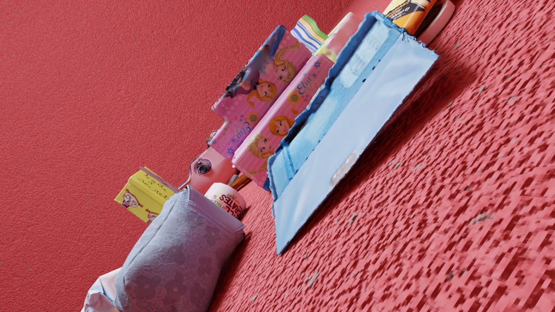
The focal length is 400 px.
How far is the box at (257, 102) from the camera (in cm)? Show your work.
Edge pixels: (295, 37), (208, 151)
Physical size ~ 22.9 cm
Apparent size = sqrt((295 - 208)**2 + (151 - 37)**2) = 143 px
Depth = focal length * physical size / apparent size = 400 * 22.9 / 143 = 64.1 cm
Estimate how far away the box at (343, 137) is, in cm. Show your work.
Edge pixels: (436, 53), (277, 253)
Physical size ~ 26.4 cm
Apparent size = sqrt((436 - 277)**2 + (253 - 53)**2) = 256 px
Depth = focal length * physical size / apparent size = 400 * 26.4 / 256 = 41.2 cm
